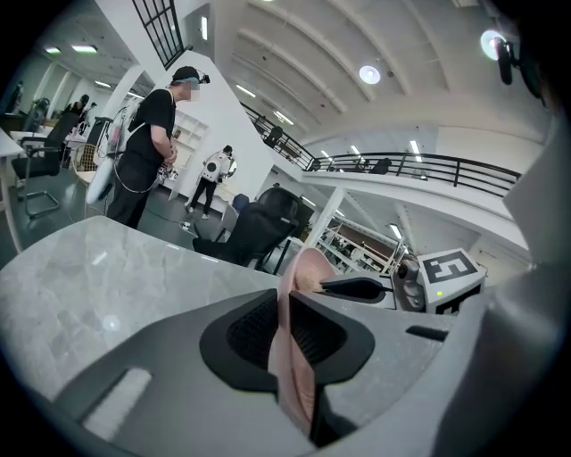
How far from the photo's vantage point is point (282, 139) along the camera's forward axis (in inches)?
184.16

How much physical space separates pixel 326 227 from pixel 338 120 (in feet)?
14.12

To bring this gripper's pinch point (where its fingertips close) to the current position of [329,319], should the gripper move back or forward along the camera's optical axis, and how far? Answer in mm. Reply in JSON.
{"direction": "back", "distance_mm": 48}

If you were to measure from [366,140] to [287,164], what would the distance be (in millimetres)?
2995

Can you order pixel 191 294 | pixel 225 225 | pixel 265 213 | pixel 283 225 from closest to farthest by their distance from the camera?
pixel 191 294
pixel 265 213
pixel 283 225
pixel 225 225

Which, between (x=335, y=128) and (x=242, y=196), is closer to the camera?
(x=242, y=196)

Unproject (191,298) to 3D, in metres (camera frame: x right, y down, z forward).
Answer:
(-0.258, 0.204, 0.304)

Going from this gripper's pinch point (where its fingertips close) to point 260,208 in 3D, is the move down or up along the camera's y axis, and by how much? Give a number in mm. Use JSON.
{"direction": "up", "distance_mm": 145}

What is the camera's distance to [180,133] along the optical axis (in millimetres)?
2172

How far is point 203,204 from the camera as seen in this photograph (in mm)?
2955

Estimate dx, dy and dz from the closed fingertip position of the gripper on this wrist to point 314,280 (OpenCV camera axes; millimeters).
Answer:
(32, 20, 58)

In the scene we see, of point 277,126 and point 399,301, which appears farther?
point 277,126

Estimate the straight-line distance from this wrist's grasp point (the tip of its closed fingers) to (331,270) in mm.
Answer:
105

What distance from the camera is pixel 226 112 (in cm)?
241.8

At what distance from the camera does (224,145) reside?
8.972 feet

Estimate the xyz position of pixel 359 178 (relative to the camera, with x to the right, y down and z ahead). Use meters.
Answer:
(1.957, -1.199, 3.120)

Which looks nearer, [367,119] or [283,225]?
[283,225]

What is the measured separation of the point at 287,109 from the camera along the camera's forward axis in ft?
15.28

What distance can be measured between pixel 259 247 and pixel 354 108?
6065 mm

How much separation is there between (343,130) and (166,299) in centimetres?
574.0

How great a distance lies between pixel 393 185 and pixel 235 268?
3.41m

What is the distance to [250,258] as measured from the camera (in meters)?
0.89

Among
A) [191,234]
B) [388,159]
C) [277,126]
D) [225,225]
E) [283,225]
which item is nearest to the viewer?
[283,225]

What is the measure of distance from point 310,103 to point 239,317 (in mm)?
6691

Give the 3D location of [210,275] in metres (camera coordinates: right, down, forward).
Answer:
(-0.266, 0.180, 0.432)

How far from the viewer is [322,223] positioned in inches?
140.86

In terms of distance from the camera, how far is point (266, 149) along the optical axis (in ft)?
10.70
